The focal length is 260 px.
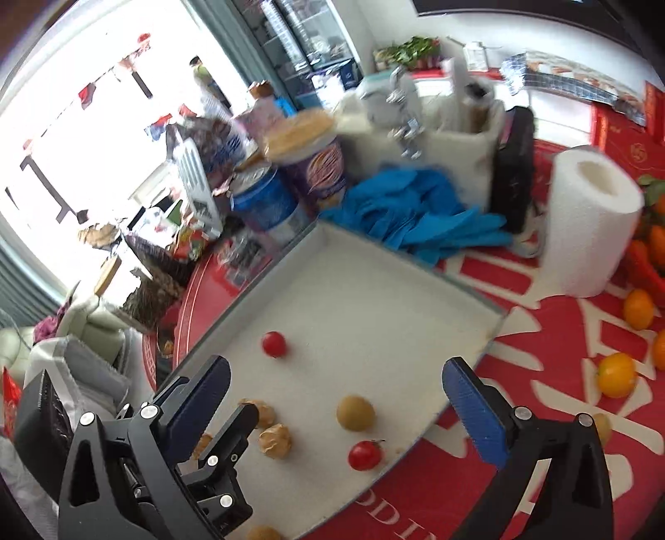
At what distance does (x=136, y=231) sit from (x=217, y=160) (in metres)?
0.281

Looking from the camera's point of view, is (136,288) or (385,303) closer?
(385,303)

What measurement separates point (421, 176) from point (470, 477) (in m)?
0.250

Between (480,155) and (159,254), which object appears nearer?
(480,155)

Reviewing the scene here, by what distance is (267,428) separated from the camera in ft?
0.622

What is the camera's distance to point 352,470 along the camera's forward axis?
0.149m

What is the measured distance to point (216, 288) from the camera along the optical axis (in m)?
0.339

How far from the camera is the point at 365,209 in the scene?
252mm

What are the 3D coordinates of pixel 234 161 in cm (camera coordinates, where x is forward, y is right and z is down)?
(36.9, -16.9, -20.4)

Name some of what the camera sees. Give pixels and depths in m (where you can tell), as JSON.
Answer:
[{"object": "tray we note blue gloves", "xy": [416, 216], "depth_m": 0.228}, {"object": "red tablecloth", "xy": [540, 332], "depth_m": 0.150}, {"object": "paper towel roll", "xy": [590, 220]}, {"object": "longan", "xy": [354, 412], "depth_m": 0.158}]

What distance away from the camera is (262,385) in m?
0.218

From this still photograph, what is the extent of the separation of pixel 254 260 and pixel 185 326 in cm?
14.4

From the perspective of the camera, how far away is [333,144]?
22.9cm

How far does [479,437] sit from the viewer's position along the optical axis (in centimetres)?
6.8

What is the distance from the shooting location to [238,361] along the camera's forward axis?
0.244 meters

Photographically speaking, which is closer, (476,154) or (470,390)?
(470,390)

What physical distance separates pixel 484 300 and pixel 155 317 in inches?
24.05

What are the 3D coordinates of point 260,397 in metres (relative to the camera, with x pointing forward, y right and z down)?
(0.212, -0.068, 0.104)
